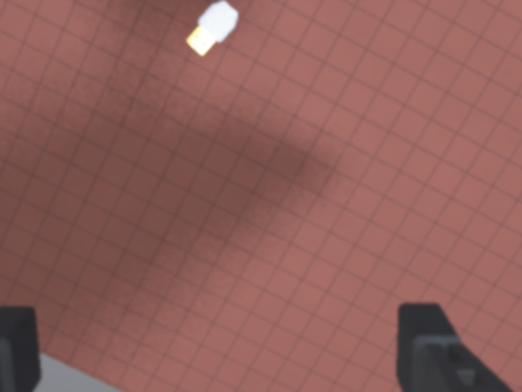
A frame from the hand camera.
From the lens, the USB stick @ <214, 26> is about 14.1 in away.
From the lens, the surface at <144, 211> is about 15.7 in away.
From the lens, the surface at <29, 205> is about 15.7 in away.
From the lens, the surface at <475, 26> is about 14.3 in away.
